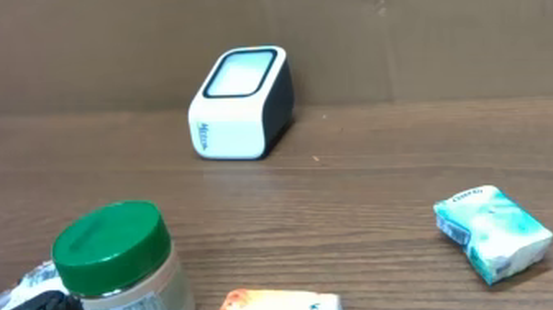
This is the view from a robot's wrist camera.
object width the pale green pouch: 7.1 cm
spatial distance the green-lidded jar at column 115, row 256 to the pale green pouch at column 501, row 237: 23.6 cm
